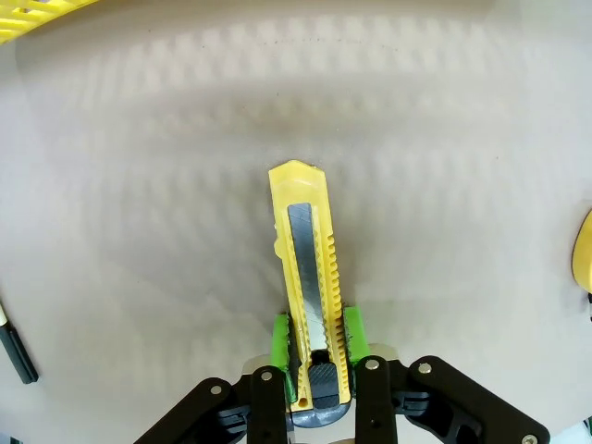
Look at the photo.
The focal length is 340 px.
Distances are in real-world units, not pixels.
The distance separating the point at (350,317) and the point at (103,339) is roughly 5.5 in.
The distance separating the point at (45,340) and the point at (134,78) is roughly 6.8 in.
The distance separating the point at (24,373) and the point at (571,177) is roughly 14.4 in.
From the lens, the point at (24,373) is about 6.5 in away.
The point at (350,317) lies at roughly 5.3 in from the camera.
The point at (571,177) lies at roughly 5.2 in from the camera.
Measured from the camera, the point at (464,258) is 5.8 in away.
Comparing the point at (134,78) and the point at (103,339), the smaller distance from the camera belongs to the point at (134,78).
